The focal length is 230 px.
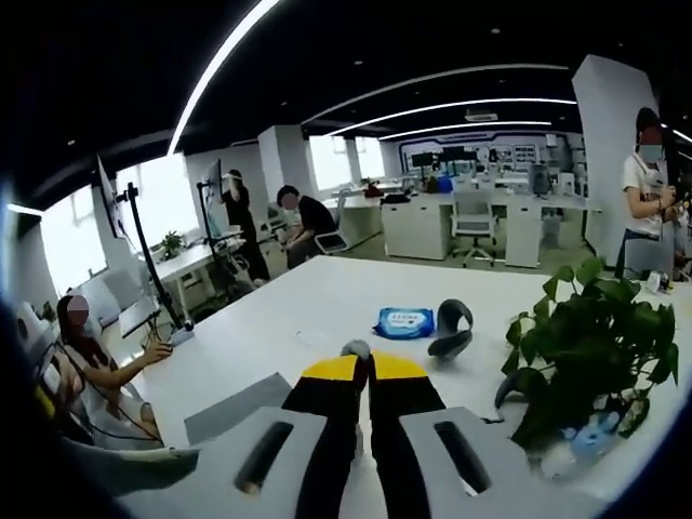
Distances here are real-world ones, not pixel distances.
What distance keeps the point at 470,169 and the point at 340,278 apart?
540.7 centimetres

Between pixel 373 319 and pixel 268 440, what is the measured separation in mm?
696

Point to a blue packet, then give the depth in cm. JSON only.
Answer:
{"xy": [403, 321], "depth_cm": 64.1}

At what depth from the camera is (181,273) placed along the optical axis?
1762 millimetres

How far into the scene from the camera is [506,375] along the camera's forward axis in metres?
0.358

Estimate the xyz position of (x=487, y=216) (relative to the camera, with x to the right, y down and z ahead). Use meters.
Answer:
(1.401, -0.398, 2.188)

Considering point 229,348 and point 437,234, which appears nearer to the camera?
point 229,348

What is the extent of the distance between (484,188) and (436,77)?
2.211 m

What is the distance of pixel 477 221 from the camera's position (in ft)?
7.420

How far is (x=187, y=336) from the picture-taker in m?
0.700

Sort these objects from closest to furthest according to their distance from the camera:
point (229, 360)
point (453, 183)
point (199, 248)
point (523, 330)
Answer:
point (523, 330) → point (229, 360) → point (199, 248) → point (453, 183)

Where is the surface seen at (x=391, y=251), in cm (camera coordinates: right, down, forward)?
(46.3, -2.7, 311.4)

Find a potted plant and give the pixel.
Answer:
(589, 346)

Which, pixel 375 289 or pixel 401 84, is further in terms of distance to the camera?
pixel 401 84

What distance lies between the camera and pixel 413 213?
2684 millimetres

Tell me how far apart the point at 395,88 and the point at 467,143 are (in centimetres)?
311.4

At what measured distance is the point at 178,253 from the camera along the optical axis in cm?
244.3

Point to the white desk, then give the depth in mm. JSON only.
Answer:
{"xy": [314, 308], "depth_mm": 840}

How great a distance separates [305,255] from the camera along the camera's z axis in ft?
7.993

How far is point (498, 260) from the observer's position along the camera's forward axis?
2365 millimetres
